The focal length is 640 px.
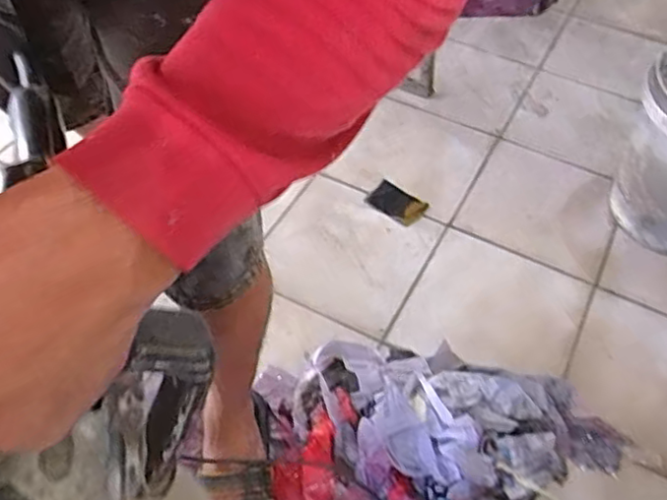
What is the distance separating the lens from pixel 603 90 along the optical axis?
5.004 ft

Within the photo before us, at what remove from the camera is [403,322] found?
1111mm

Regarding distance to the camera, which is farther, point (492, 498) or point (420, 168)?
point (420, 168)

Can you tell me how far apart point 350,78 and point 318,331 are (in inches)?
34.26

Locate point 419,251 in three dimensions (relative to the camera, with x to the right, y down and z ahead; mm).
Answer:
(165, 3, 1208)

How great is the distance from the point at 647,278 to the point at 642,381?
9.15 inches

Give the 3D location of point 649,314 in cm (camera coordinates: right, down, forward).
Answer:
(58.0, 11.8, 113.3)

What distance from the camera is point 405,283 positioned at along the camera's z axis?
1164 mm

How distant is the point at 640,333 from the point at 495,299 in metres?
0.267

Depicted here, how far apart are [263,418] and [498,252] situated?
1.737 ft

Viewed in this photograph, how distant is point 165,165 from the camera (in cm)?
21.6

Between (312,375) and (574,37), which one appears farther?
(574,37)

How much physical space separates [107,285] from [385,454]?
2.411ft

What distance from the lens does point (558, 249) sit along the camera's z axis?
122.9cm

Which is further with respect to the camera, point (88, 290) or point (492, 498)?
point (492, 498)

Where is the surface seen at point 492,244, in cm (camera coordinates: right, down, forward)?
(30.7, -1.1, 121.0)

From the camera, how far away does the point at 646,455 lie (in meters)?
0.966

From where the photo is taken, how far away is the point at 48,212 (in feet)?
0.682

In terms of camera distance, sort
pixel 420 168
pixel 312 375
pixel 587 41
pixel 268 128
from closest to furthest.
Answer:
pixel 268 128 < pixel 312 375 < pixel 420 168 < pixel 587 41

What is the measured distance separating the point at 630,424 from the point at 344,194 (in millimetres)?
667

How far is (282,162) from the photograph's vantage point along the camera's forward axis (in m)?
0.244

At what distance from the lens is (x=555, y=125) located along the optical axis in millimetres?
1441

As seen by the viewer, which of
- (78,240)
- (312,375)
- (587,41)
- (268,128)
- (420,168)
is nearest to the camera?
(78,240)
